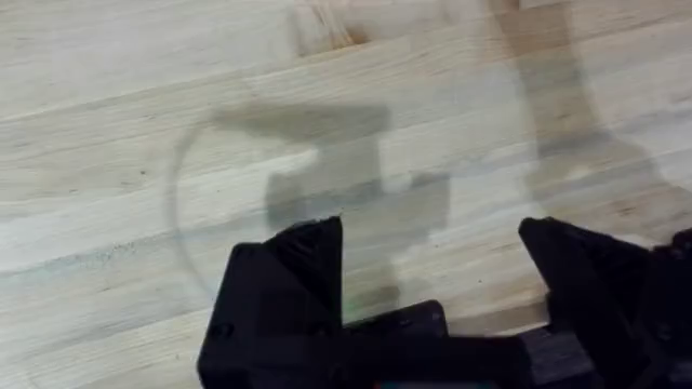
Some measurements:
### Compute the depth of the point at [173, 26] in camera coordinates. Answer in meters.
The camera is 0.377m from the point at [173, 26].

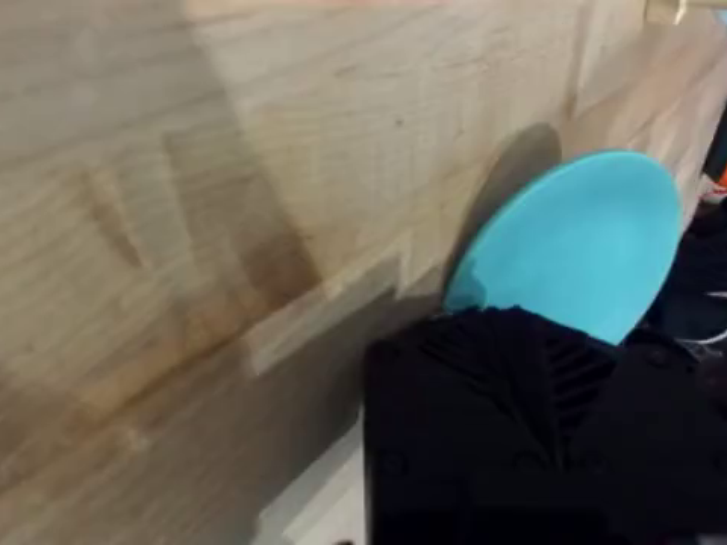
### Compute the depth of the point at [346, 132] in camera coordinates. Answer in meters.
The camera is 0.122m from the point at [346, 132].

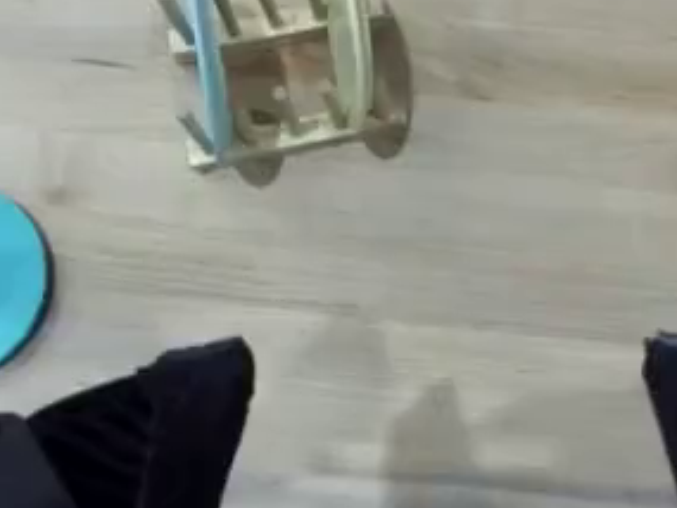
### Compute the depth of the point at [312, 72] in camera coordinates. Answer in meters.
The camera is 0.531m from the point at [312, 72].

